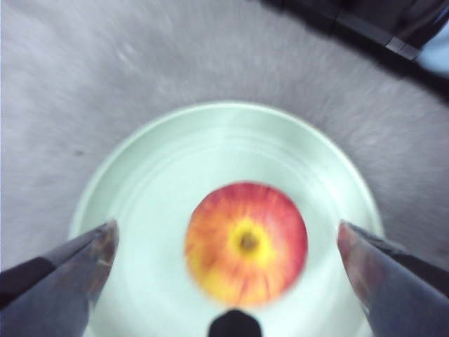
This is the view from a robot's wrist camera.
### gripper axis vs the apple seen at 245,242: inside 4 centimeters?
yep

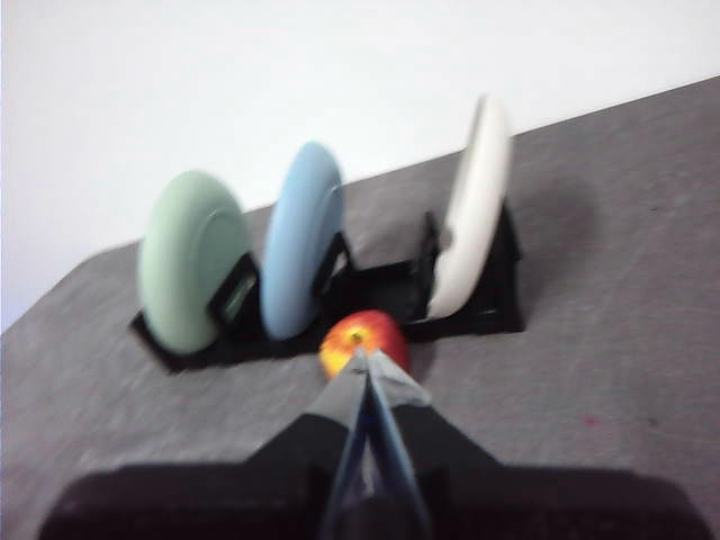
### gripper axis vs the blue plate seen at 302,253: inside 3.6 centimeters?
nope

